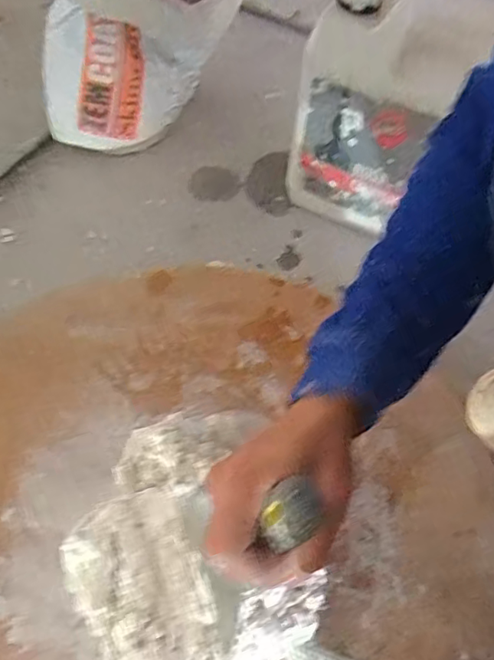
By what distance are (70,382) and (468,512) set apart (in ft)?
1.294

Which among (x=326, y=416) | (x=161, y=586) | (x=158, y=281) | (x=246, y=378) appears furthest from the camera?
(x=158, y=281)

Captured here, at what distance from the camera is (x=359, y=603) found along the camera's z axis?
414 mm

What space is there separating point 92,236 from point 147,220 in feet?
0.227

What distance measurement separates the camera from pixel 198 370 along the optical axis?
54.2 centimetres

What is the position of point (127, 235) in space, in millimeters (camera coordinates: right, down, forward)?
(-143, -104, 675)

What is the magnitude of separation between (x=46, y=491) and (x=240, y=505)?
10.70 inches

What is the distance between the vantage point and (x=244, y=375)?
1.775ft

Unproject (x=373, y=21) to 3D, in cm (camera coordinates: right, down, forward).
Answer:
(11.7, -27.5, 55.4)

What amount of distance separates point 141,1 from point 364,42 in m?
0.245

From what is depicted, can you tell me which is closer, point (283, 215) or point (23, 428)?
point (23, 428)

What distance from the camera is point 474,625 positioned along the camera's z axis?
0.408m

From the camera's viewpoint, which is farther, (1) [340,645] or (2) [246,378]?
(2) [246,378]

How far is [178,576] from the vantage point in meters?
0.391

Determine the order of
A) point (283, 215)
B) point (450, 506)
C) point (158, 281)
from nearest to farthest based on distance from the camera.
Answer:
point (450, 506)
point (158, 281)
point (283, 215)

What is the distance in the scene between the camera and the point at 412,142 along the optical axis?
575 mm

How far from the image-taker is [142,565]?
0.393m

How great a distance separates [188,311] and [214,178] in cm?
23.4

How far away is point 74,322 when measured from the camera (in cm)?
57.4

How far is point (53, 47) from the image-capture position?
2.206 ft

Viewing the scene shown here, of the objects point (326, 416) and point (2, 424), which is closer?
point (326, 416)

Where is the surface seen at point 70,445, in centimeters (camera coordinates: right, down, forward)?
(-16.4, 11.2, 49.1)

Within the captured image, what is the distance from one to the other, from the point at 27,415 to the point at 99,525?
145mm
